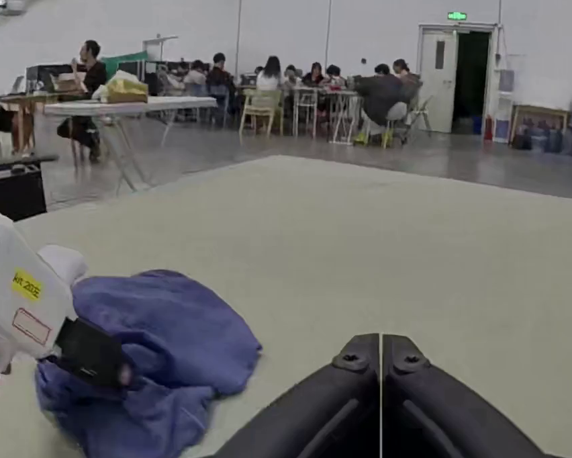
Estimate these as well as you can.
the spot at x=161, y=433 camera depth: 33cm
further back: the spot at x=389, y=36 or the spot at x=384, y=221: the spot at x=389, y=36
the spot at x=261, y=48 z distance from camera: 797cm
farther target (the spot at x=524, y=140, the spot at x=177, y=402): the spot at x=524, y=140
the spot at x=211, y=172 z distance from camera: 136cm
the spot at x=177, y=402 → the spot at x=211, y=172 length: 108cm
